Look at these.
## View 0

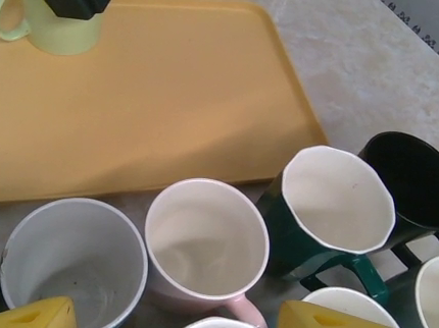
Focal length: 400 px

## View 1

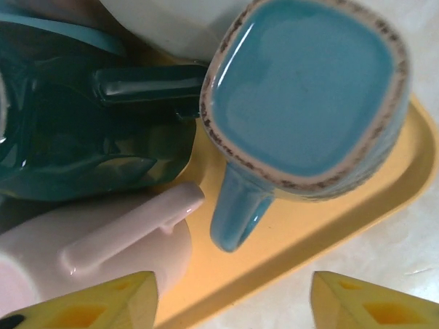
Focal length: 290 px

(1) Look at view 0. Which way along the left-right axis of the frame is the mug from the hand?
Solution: left
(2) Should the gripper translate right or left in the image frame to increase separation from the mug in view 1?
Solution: left
